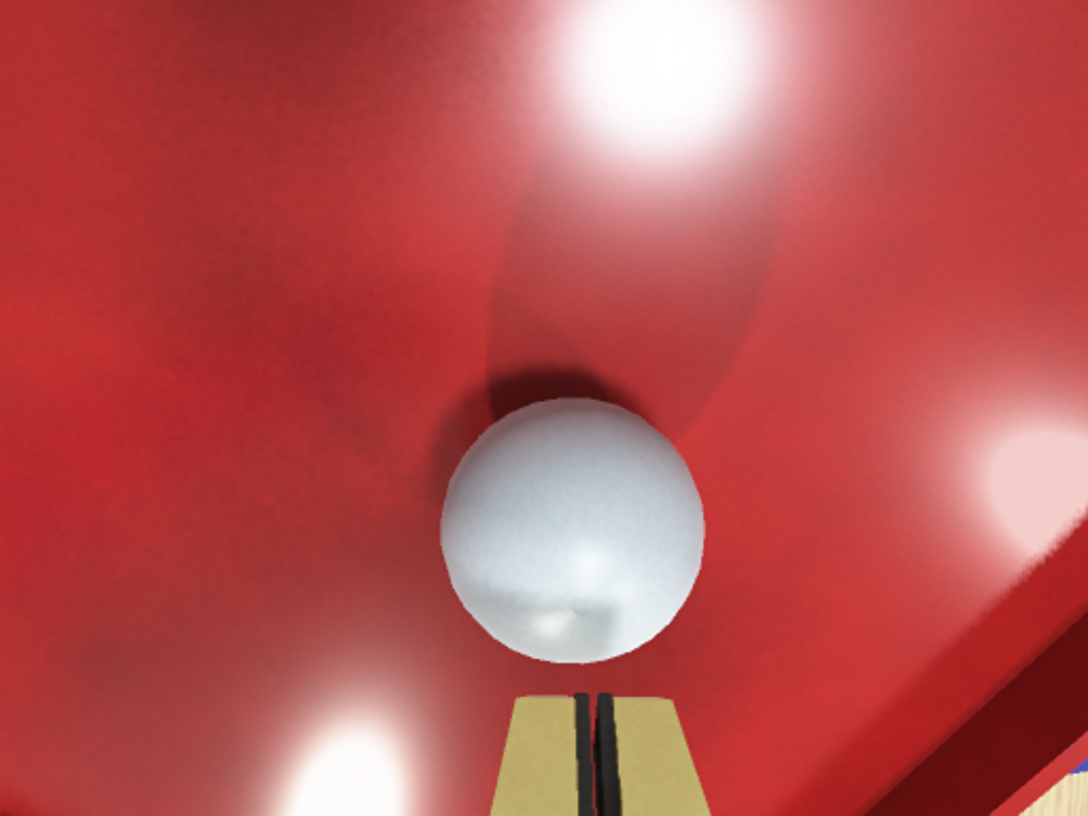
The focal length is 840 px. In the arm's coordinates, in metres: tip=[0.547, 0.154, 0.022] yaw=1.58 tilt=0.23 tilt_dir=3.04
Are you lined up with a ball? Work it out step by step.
Ball: at (572, 530)
Where the gripper would land: (581, 627)
Error right in the image ≈ -0.002 m
Error up in the image ≈ 0.014 m
Image right, in the arm's axes = (cos(yaw), sin(yaw)) = (cos(1.58), sin(1.58)) = (-0.009, 1.000)
Image up, in the arm's axes = (-sin(yaw), cos(yaw)) = (-1.000, -0.009)
Move = error right * image right + error up * image up = -0.002 * (-0.009, 1.000) + 0.014 * (-1.000, -0.009) = (-0.014, -0.002) m
Goal = tip + move = (0.547, 0.154) + (-0.014, -0.002) = (0.533, 0.152) m
Length of the move = sqrt((-0.014)^2 + (-0.002)^2) = 0.014 m
Lined up (within 0.02 m)? 0.014 < 0.02, so yes
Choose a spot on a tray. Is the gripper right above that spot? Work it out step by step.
Tray: at (477, 262)
Where the gripper would land: (581, 627)
Error right in the image ≈ -0.017 m
Error up in the image ≈ 0.042 m
Image right, in the arm's axes = (cos(yaw), sin(yaw)) = (cos(1.58), sin(1.58)) = (-0.009, 1.000)
Image up, in the arm's axes = (-sin(yaw), cos(yaw)) = (-1.000, -0.009)
Move = error right * image right + error up * image up = -0.017 * (-0.009, 1.000) + 0.042 * (-1.000, -0.009) = (-0.042, -0.017) m
Goal = tip + move = (0.547, 0.154) + (-0.042, -0.017) = (0.505, 0.137) m
Length of the move = sqrt((-0.042)^2 + (-0.017)^2) = 0.045 m
Lined up (within 0.02 m)? 0.045 >= 0.02, so no
